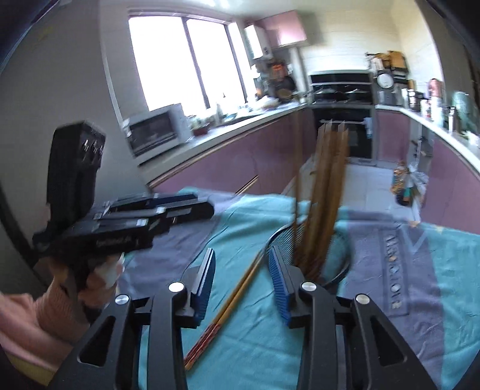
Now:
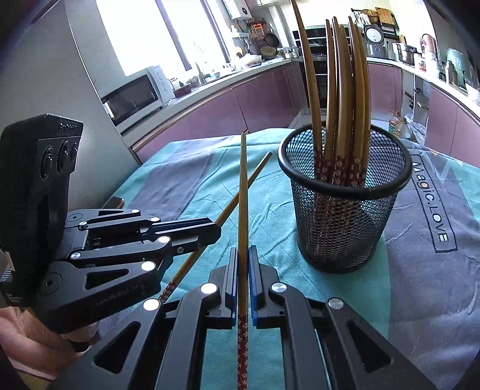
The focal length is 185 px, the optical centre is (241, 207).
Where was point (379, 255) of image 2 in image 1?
hidden
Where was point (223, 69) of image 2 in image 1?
[240, 109]
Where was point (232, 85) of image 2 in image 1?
[248, 130]
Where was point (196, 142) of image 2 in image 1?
[208, 194]
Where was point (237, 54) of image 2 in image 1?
[255, 95]
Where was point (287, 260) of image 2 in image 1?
[267, 312]
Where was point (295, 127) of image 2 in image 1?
[303, 173]
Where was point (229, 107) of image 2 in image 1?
[241, 153]
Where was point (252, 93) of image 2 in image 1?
[265, 139]
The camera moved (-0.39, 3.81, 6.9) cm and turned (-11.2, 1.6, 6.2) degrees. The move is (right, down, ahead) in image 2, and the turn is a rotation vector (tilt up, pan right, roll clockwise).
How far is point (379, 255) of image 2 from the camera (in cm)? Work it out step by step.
In image 1: hidden, so can't triangulate
Estimated depth ≈ 12.8 cm
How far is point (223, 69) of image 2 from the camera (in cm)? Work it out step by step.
In image 1: (240, 109)
Lens distortion: too large to triangulate
Estimated depth ≈ 149.3 cm
